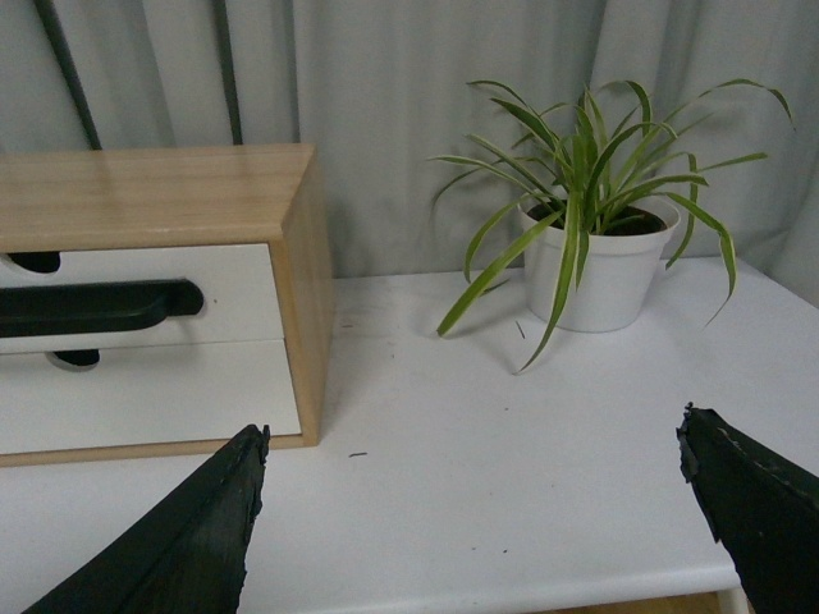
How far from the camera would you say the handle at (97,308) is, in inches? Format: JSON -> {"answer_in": 13.5}
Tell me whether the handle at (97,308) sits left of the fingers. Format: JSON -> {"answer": true}
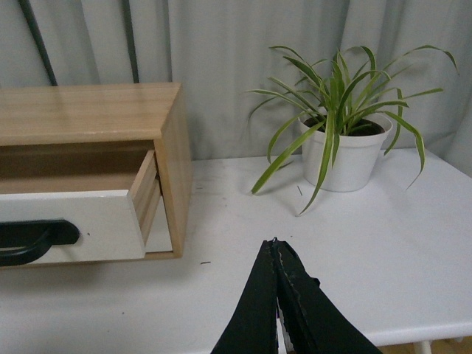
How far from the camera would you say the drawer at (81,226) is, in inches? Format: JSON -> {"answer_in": 10.4}
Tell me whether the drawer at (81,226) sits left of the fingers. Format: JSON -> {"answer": true}
